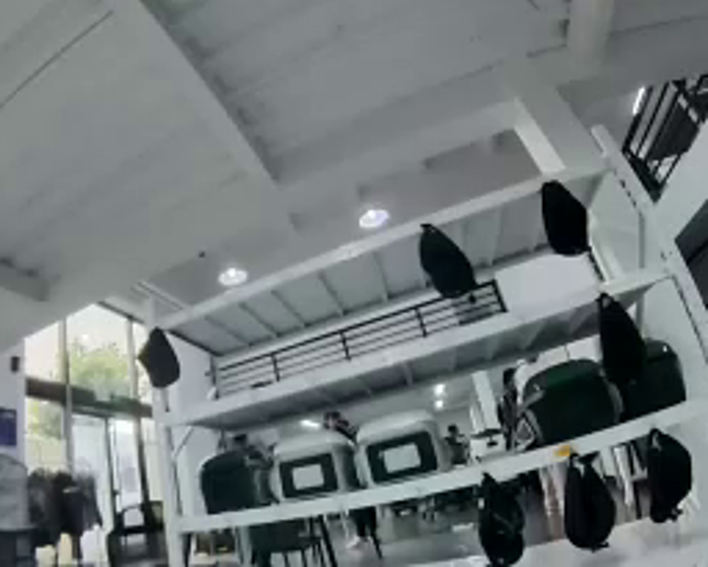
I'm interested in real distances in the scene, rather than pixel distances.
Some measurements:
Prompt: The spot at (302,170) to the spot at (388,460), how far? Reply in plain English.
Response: The segment joining the spot at (302,170) and the spot at (388,460) has a length of 1.65 metres.

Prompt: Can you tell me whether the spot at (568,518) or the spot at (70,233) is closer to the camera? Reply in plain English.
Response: Of the spot at (568,518) and the spot at (70,233), nearest the camera position is the spot at (568,518).

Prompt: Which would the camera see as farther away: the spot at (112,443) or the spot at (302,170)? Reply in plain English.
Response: Between the spot at (112,443) and the spot at (302,170), the greater distance from the camera belongs to the spot at (112,443).

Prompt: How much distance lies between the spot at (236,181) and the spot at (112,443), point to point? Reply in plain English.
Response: The spot at (112,443) lies at a distance from the spot at (236,181) of about 4.46 metres.

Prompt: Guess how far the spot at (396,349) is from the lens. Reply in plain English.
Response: Relative to the camera, the spot at (396,349) sits at a depth of 1.39 metres.

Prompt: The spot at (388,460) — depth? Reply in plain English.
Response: From the viewpoint of this photo, the spot at (388,460) is 1.39 metres away.

